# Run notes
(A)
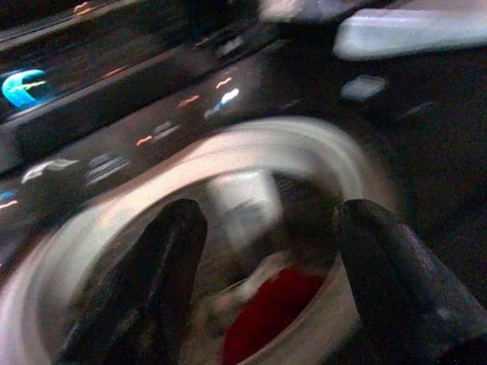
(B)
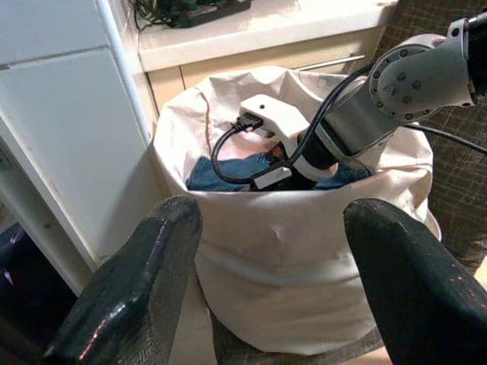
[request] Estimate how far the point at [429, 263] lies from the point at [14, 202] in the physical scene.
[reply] about 52.0 cm
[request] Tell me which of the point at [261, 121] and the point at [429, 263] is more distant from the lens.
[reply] the point at [261, 121]
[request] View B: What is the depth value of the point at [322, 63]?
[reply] about 68.9 cm
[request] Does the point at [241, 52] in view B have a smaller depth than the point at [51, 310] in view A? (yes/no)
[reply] no
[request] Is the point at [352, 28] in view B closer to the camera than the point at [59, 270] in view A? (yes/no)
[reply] no
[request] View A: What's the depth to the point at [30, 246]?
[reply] about 37.0 cm
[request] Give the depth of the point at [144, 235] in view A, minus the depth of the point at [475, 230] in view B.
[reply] -41.2 cm
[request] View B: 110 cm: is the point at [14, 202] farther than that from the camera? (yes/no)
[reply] no
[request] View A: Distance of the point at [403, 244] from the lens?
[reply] about 6.8 cm
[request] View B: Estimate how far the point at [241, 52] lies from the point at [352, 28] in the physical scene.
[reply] about 24.0 cm
